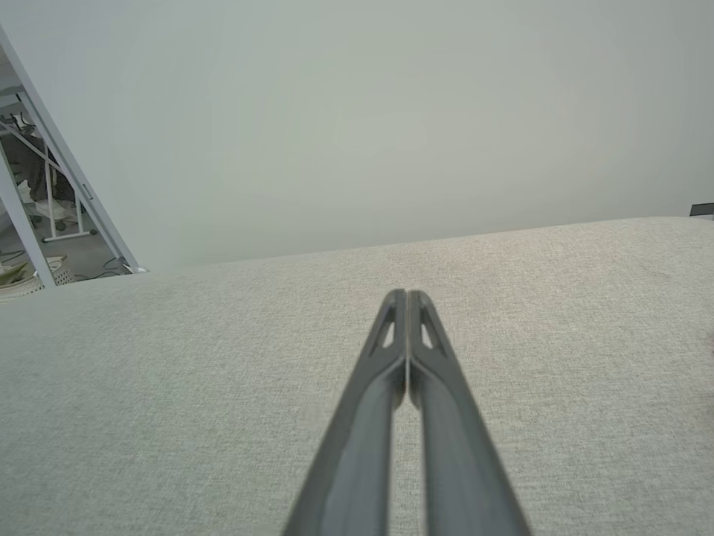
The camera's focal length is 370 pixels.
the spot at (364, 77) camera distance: 561 millimetres.
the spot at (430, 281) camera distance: 364 millimetres.
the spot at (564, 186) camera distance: 561 millimetres.
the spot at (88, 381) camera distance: 345 millimetres.
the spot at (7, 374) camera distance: 393 millimetres.
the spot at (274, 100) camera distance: 620 millimetres.
